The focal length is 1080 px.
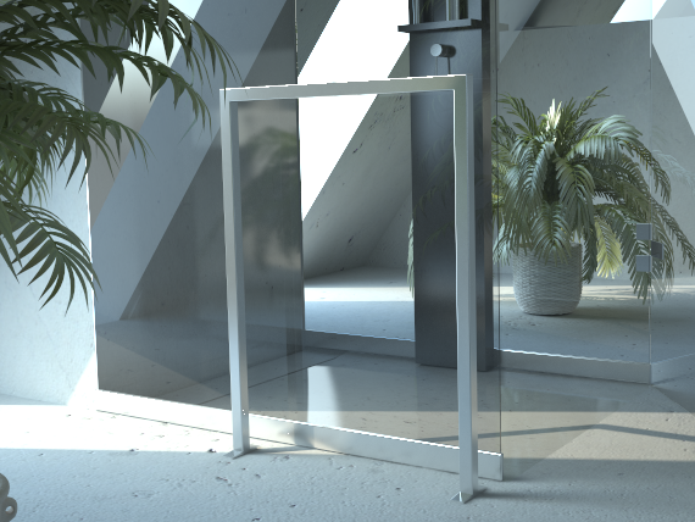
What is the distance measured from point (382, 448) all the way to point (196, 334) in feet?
1.95

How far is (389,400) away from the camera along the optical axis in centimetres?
247

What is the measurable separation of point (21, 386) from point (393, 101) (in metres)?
1.51

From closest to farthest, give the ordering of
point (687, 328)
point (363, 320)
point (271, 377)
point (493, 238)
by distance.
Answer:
point (493, 238)
point (363, 320)
point (271, 377)
point (687, 328)

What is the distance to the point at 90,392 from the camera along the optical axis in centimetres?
301

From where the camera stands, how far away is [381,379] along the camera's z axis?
248cm

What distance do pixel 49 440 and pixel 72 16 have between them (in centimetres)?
161

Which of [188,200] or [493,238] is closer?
[493,238]

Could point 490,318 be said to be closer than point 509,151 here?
Yes

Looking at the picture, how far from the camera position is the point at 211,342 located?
275 cm

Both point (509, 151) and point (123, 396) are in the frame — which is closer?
point (123, 396)

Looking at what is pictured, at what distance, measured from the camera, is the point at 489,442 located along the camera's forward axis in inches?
92.4

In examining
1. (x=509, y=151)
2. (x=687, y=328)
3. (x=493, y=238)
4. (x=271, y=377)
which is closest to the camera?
(x=493, y=238)

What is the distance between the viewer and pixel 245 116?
2.60 metres

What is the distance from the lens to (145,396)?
2898mm

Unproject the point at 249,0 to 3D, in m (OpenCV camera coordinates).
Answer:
(-0.23, -0.62, 2.56)

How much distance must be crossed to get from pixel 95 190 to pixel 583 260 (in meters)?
1.44

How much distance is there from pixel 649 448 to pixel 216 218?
3.85 ft

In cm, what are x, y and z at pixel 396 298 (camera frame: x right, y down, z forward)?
(11, 8, 243)

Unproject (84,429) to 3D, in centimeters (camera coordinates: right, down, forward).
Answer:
(-69, 44, 281)

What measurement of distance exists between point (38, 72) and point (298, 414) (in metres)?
1.22

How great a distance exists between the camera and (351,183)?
8.08ft

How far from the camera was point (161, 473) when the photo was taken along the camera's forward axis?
2.43 metres
